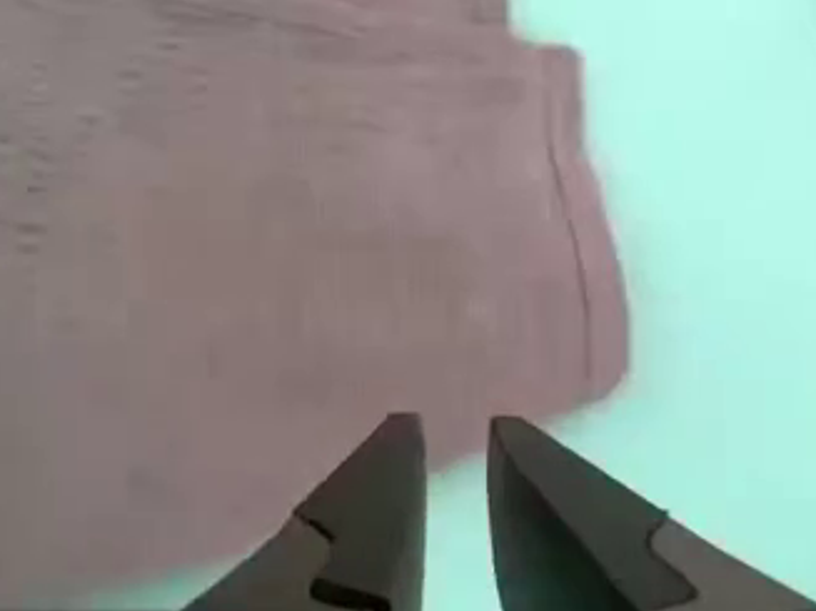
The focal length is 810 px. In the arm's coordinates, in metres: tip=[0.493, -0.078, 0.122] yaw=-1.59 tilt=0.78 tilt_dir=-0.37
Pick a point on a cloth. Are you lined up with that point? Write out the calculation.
Cloth: pixel (195, 188)
Where the gripper would land if lowered vertically: (277, 528)
Offset right in the picture ≈ -0.029 m
Offset up in the picture ≈ 0.088 m
Picture right, in the arm's axes = (cos(yaw), sin(yaw)) = (cos(-1.59), sin(-1.59)) = (-0.019, -1.000)
Picture up, in the arm's axes = (-sin(yaw), cos(yaw)) = (1.000, -0.019)
Move = offset right · picture right + offset up · picture up = -0.029 · (-0.019, -1.000) + 0.088 · (1.000, -0.019) = (0.089, 0.027) m
Target = tip + move = (0.493, -0.078) + (0.089, 0.027) = (0.582, -0.051) m
Length of the move = √(0.089² + 0.027²) = 0.093 m
Lined up (within 0.02 m)? 0.093 ≥ 0.02, so no
